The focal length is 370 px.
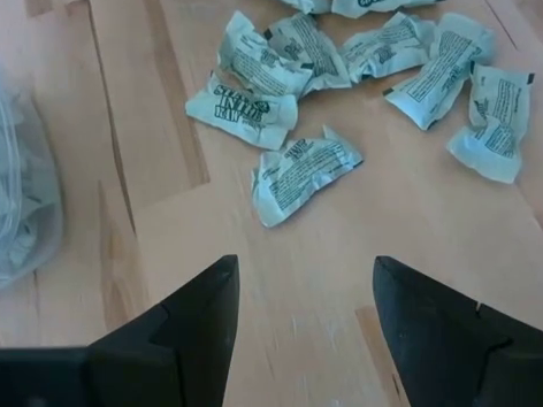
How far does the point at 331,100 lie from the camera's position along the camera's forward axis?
187 mm

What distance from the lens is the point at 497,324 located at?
2.56 inches

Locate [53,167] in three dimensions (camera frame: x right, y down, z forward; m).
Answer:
(-0.118, -0.020, 0.201)

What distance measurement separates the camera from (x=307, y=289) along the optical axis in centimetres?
16.2

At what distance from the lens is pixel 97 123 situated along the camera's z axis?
0.676ft

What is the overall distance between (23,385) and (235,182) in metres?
0.150

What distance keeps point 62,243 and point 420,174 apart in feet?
0.582

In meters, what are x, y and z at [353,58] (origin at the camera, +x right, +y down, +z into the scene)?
(0.041, -0.073, 0.187)

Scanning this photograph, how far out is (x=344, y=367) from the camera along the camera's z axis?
151 millimetres

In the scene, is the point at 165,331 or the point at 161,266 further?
the point at 161,266

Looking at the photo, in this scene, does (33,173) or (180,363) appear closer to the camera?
(180,363)

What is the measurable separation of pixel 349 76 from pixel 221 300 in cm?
14.1

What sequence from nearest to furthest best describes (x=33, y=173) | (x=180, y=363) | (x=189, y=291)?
(x=180, y=363) < (x=189, y=291) < (x=33, y=173)

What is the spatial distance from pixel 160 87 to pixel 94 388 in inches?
7.66

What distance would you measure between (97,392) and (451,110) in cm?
18.4

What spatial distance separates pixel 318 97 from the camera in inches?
7.45

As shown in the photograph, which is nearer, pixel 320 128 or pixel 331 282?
pixel 331 282

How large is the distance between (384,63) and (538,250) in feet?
0.355

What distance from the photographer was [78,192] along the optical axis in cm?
19.5

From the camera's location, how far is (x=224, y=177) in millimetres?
184

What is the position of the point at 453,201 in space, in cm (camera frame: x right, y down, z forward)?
(8.1, -0.1, 16.4)

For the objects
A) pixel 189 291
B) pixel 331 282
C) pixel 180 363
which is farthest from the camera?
pixel 331 282

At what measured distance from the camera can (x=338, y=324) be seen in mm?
156
